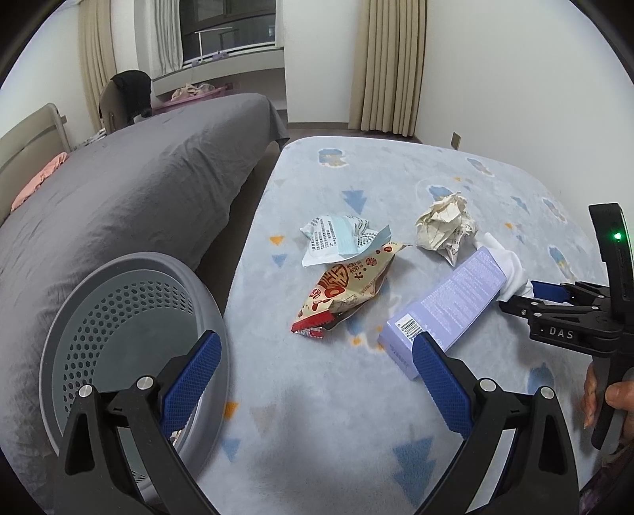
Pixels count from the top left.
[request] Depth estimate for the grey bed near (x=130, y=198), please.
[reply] 0.349 meters
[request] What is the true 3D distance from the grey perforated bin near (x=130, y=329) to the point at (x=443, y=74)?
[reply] 1.829 meters
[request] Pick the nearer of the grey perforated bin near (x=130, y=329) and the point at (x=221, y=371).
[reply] the point at (x=221, y=371)
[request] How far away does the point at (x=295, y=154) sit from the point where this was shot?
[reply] 0.419 meters
